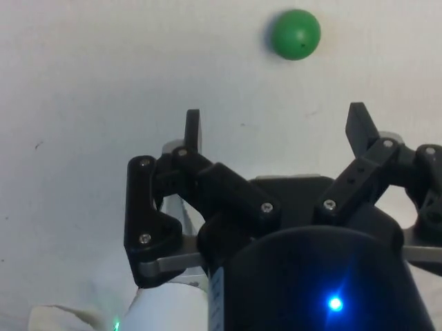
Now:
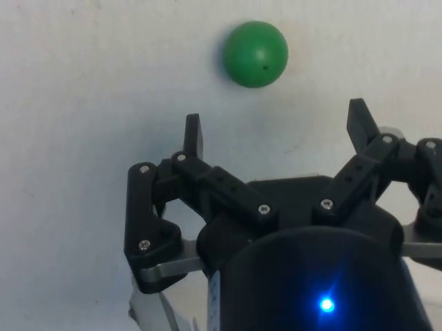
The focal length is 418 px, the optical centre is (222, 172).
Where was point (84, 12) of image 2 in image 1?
out of view
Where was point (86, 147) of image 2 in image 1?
[154, 91]
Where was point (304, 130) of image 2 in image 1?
[323, 101]
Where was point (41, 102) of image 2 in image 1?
[127, 51]
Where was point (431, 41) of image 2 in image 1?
[432, 42]
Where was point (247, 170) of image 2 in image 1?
[273, 127]
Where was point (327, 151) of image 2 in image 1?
[338, 120]
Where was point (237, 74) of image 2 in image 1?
[280, 48]
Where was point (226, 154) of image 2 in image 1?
[259, 112]
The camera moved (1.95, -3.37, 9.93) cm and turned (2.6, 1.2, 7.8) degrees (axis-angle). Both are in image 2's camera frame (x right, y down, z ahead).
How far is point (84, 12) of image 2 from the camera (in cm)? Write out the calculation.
Same point in image 1: out of view, so can't triangulate
Estimated depth ≈ 27.7 cm
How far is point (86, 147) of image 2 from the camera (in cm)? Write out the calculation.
Same point in image 1: (154, 91)
Lens distortion: small
Corrected for the turn = (154, 91) rotated by (-2.6, -1.2, -7.8) degrees = (136, 121)
Parallax in x = 136 − 86 = 50 px
Pixels from centre = 136 − 222 = -86 px
Depth = (focal length × move right − pixels from centre × move ahead) / parallax = (418 × 1.95 − (-86) × 9.93) / 50 = (815.1 − (-853.98)) / 50 = 1669.08 / 50 = 33.4 cm
